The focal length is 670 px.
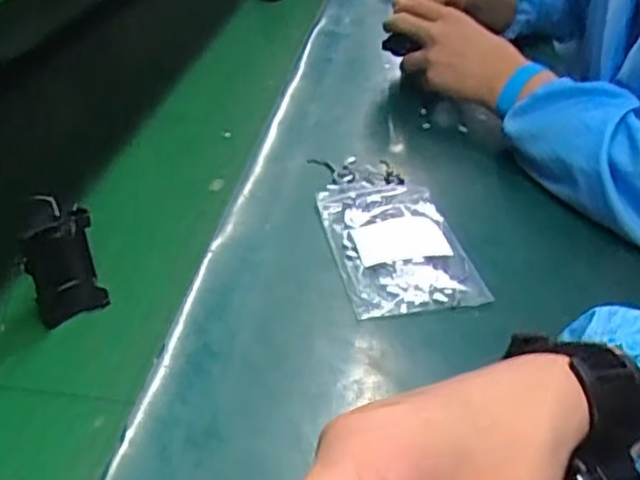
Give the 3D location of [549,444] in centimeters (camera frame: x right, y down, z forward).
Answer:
(8.4, 7.5, 24.4)

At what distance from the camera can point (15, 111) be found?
112.5 cm

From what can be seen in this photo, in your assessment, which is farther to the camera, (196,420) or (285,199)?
(285,199)

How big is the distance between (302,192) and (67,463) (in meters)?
0.295

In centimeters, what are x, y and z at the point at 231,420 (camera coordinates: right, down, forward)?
(-5.0, 10.1, 37.3)

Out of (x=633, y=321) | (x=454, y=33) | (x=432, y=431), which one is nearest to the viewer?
(x=432, y=431)

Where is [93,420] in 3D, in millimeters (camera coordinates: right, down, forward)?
(-128, 102, 378)

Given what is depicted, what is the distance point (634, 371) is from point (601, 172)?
0.965 feet

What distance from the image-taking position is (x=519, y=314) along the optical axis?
458 mm

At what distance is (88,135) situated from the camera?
128.7cm

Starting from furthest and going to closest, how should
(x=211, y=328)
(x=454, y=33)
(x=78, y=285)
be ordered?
1. (x=454, y=33)
2. (x=78, y=285)
3. (x=211, y=328)

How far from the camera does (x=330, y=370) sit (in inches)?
16.24

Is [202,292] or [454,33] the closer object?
[202,292]

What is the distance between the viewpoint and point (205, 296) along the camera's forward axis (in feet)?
1.461

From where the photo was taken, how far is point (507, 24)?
0.833 m

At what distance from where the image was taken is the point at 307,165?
23.88 inches

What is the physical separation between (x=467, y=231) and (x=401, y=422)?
0.308 m

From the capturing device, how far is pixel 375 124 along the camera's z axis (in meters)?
0.677

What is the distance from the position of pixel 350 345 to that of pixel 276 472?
0.105m

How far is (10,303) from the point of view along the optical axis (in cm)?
42.5

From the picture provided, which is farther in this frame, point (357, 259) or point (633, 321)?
point (357, 259)

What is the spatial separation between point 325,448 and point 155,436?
152mm

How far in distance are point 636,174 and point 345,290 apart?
0.812 feet
